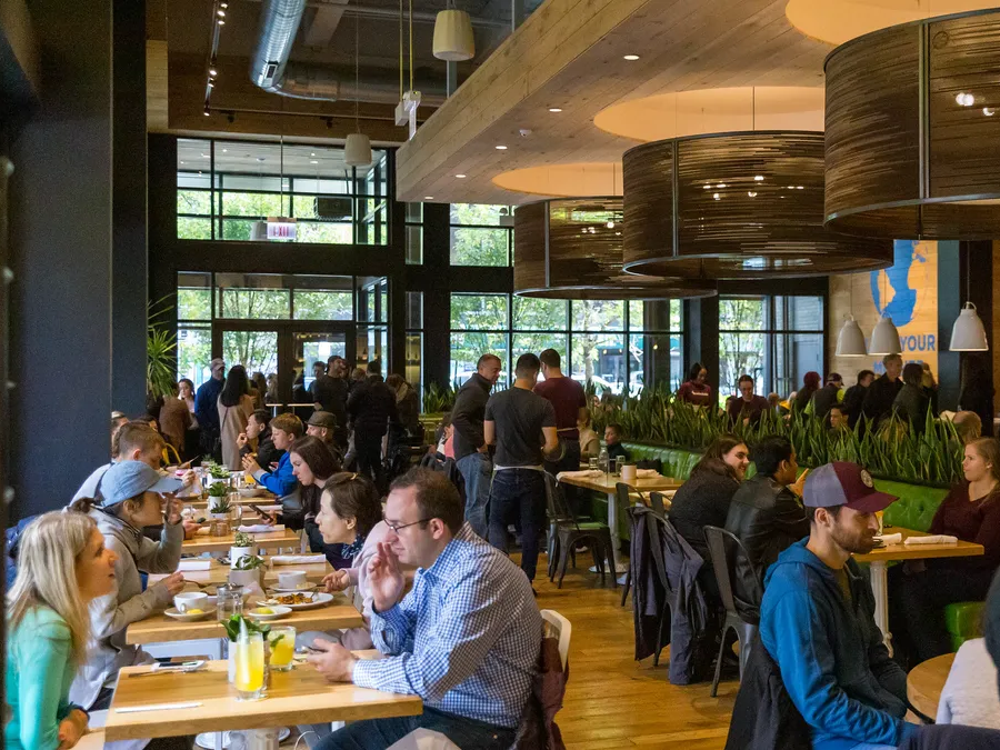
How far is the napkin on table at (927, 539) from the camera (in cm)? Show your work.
Endpoints: (904, 540), (958, 539)
Actual size ~ 25.6 cm
Apparent size = sqrt((958 - 904)**2 + (540 - 539)**2) = 54 px
Focal length ~ 1220 px
Depth = focal length * actual size / apparent size = 1220 * 25.6 / 54 = 578.4 cm
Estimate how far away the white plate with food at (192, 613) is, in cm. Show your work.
Endpoints: (164, 614), (216, 611)
Actual size ~ 17.2 cm
Apparent size = sqrt((216 - 164)**2 + (614 - 611)**2) = 52 px
Depth = focal length * actual size / apparent size = 1220 * 17.2 / 52 = 403.5 cm
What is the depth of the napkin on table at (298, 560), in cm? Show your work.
Endpoints: (270, 560), (325, 559)
Actual size ~ 23.2 cm
Apparent size = sqrt((325 - 270)**2 + (560 - 559)**2) = 55 px
Depth = focal length * actual size / apparent size = 1220 * 23.2 / 55 = 514.6 cm
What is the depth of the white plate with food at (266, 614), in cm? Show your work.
Endpoints: (247, 612), (291, 613)
Actual size ~ 14.6 cm
Apparent size = sqrt((291 - 247)**2 + (613 - 612)**2) = 44 px
Depth = focal length * actual size / apparent size = 1220 * 14.6 / 44 = 404.8 cm
